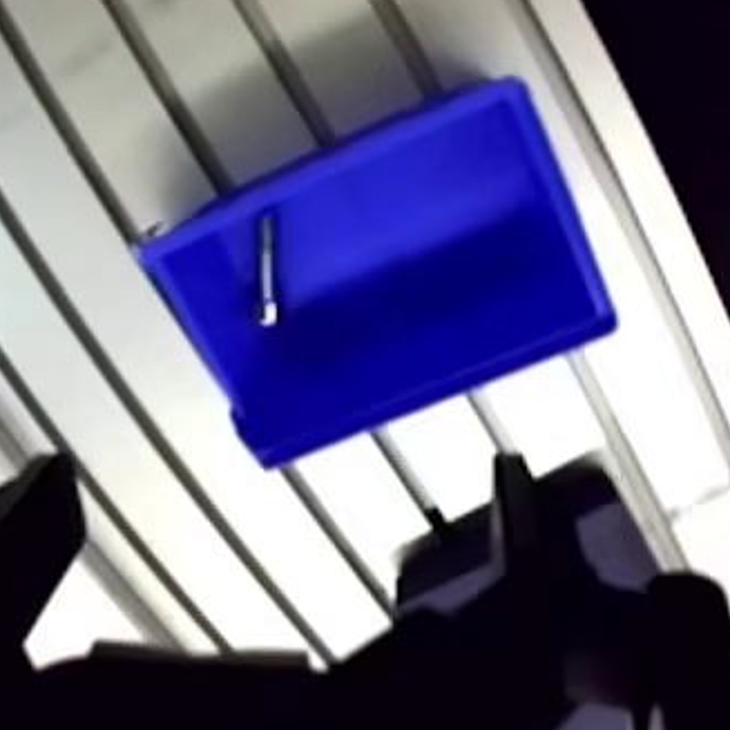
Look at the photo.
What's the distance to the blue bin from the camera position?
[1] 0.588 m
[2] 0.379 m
[2]
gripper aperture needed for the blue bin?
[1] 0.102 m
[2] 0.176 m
[1]
